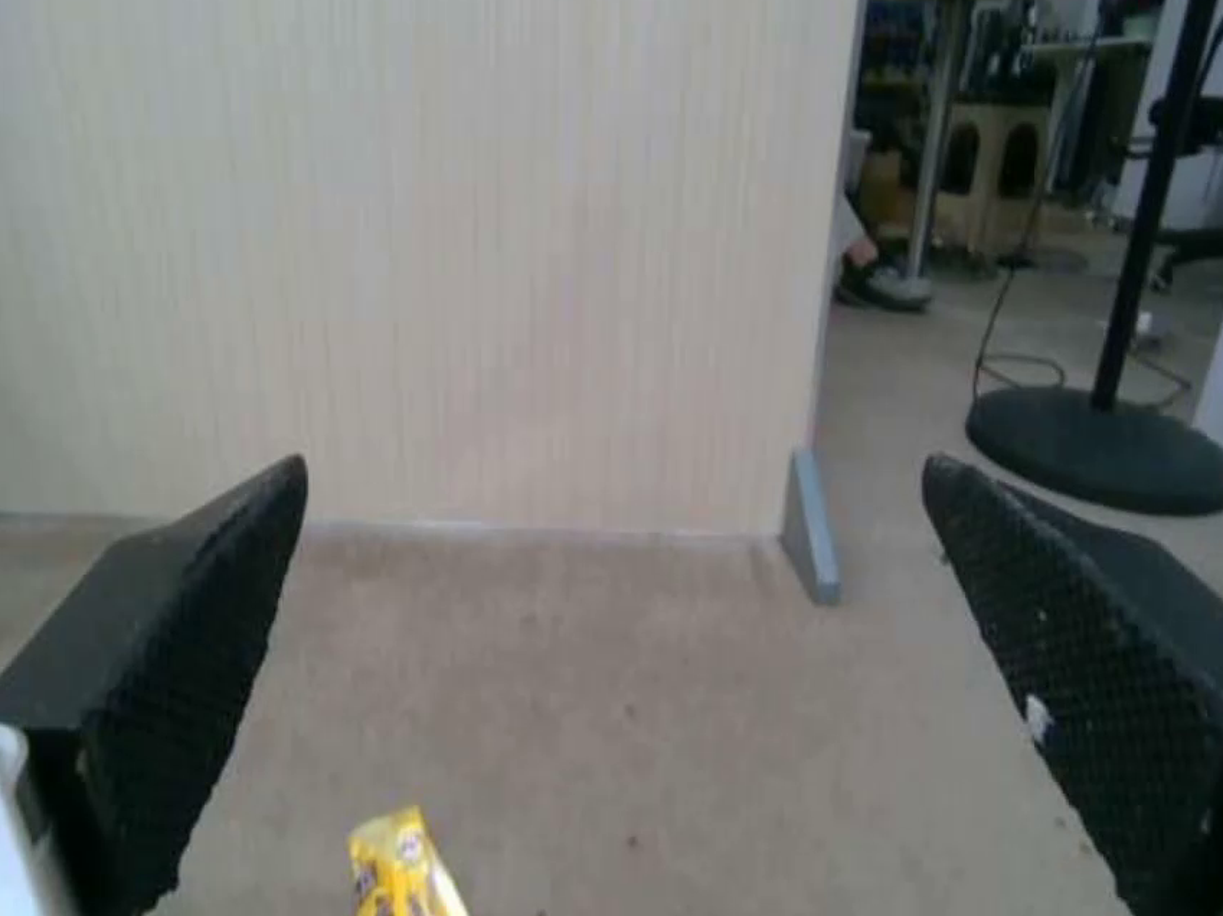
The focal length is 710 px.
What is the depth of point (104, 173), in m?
0.871
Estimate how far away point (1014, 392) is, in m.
1.432
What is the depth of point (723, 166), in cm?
85.3
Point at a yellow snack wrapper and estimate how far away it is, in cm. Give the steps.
Position in the image: (404, 886)
Endpoints: (354, 877), (445, 868)
Apparent size = √((445 − 354)² + (877 − 868)²) = 91 px
Real size ≈ 6.9 cm
Depth = focal length × real size ÷ apparent size = 710 × 6.9 ÷ 91 = 53.8 cm
